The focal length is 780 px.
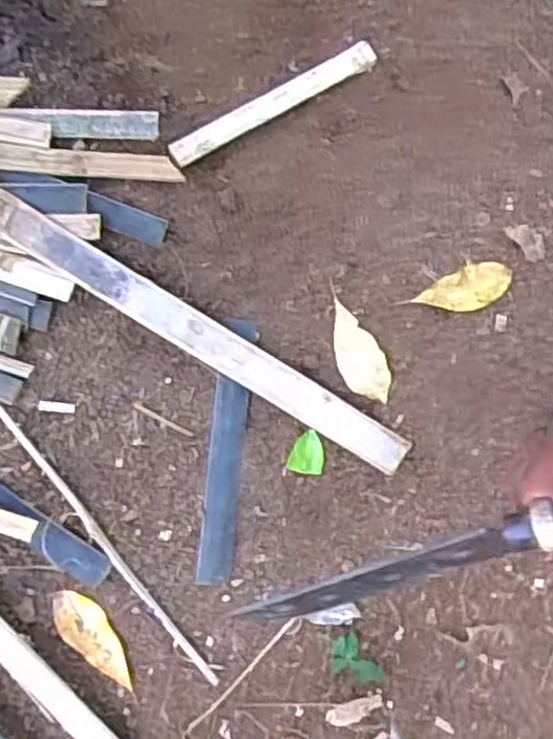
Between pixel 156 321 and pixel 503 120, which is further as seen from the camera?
pixel 503 120

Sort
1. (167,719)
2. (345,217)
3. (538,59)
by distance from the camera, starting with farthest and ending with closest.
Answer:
(538,59), (345,217), (167,719)

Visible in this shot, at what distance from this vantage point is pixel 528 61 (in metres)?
0.859

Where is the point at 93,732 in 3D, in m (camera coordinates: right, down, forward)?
(-0.156, 0.310, 0.660)

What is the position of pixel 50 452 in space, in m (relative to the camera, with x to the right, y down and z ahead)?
(-0.200, 0.074, 0.685)

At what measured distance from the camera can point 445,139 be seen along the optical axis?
0.811 m

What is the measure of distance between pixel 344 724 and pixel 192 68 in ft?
2.122

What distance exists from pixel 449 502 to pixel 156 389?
29.4 centimetres

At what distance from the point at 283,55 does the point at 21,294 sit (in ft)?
1.232

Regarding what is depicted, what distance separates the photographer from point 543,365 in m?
0.780

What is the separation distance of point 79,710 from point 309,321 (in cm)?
40.4

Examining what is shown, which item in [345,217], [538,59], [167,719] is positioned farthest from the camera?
[538,59]

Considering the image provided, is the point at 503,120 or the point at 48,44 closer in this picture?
the point at 48,44

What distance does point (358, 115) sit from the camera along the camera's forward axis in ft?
2.636

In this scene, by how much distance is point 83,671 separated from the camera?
0.685 m

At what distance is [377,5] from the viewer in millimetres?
832

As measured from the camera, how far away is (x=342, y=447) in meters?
0.741

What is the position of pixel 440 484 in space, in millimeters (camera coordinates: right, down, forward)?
(155, 109, 746)

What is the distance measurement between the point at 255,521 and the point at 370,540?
109 millimetres

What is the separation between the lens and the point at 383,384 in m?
0.751

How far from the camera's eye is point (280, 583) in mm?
717

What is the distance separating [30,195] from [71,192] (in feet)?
0.114

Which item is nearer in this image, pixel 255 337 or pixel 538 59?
pixel 255 337
